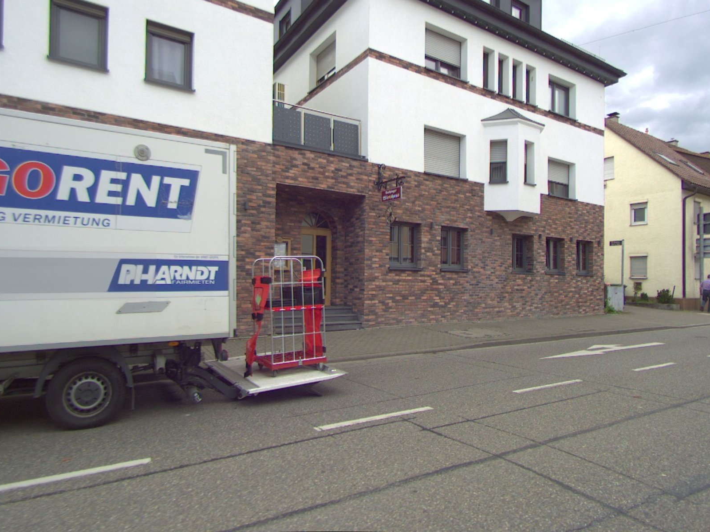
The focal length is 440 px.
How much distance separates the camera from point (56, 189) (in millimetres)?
4048

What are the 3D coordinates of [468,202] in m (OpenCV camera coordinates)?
(3.55, -1.90, 13.90)

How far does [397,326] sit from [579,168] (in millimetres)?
10928

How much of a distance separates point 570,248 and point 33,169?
1707cm

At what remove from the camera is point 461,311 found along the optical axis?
539 inches

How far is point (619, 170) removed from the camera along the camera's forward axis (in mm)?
24638

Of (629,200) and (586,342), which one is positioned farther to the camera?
(629,200)

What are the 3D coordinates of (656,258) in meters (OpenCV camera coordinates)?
(15.37, -0.37, 23.05)

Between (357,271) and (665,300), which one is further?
(665,300)

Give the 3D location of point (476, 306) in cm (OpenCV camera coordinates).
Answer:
(386, 125, 1407)

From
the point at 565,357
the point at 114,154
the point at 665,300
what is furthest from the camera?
the point at 665,300

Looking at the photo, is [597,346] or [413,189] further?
[413,189]

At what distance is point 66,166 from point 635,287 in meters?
26.5

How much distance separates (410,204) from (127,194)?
9.06 meters

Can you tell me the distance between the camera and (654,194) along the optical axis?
76.3ft

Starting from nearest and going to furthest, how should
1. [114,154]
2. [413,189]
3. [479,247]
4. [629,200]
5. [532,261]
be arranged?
1. [114,154]
2. [413,189]
3. [479,247]
4. [532,261]
5. [629,200]

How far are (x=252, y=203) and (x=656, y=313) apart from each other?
16.3 metres

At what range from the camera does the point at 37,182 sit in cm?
397

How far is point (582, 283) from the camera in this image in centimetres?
1741

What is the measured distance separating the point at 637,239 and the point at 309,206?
19.9m

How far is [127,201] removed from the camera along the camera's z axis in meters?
4.38

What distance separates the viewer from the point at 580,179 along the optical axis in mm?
17367

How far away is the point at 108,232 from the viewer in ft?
14.1
